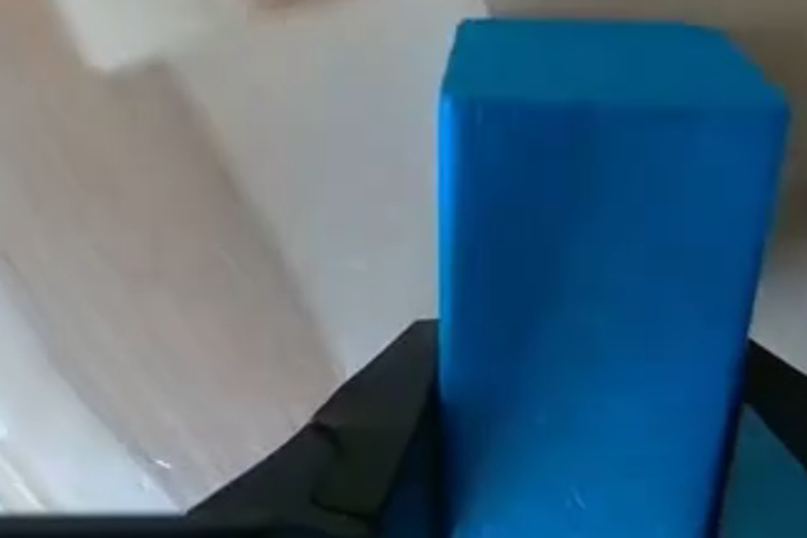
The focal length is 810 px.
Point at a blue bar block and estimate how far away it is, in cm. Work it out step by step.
Location: (608, 300)
Endpoints: (439, 311), (750, 311)
Apparent span = 750 - 439 = 311 px
Real span ≈ 2.8 cm
Distance from the camera = focal length × real span / apparent span = 810 × 2.8 / 311 = 7.3 cm
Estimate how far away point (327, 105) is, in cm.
9.7
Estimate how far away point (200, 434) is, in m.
0.119
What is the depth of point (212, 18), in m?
0.094
